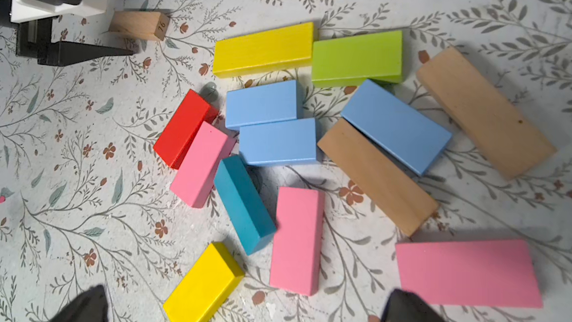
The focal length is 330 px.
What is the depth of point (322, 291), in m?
0.213
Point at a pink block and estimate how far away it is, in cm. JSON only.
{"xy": [457, 272], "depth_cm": 17.2}
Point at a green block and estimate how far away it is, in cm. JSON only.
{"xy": [348, 60], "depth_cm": 23.2}
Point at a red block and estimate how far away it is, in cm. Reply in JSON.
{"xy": [193, 112], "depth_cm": 28.4}
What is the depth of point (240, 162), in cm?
24.4
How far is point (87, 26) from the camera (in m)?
0.422
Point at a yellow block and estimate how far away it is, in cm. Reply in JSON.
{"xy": [207, 285], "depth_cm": 23.6}
